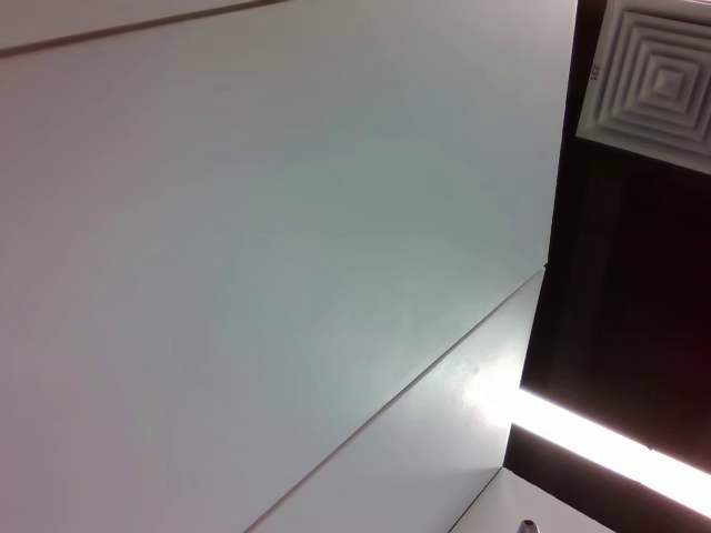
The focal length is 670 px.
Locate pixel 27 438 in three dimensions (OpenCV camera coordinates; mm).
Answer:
(-173, 91, 368)

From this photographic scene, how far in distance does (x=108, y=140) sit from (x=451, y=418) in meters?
0.617

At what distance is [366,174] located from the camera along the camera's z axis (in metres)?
0.531

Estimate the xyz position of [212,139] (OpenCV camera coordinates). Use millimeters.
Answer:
(-80, -77, 401)

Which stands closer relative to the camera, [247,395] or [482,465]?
[247,395]

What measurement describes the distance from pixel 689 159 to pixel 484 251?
193.5 cm

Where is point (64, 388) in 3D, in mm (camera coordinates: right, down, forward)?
(-156, 66, 376)

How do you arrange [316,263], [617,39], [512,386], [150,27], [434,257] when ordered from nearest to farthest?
[150,27]
[316,263]
[434,257]
[512,386]
[617,39]

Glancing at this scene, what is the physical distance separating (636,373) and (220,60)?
2.977 metres

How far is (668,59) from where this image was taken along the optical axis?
7.373 feet

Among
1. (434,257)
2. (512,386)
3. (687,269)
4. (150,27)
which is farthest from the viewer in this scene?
(687,269)

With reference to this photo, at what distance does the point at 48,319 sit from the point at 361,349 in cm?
31.2

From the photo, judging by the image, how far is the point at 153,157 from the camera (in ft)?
1.227

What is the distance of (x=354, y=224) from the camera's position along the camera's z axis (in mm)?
542

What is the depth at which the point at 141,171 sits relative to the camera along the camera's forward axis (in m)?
0.370

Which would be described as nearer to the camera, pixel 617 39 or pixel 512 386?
pixel 512 386

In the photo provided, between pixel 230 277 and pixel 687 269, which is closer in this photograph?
pixel 230 277

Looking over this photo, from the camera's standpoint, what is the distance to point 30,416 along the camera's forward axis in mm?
365

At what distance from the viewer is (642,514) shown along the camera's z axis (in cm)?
301.5

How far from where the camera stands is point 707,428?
2876mm

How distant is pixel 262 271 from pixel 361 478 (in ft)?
1.049

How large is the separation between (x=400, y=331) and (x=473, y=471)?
443mm

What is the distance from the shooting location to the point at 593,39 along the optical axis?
7.765 feet
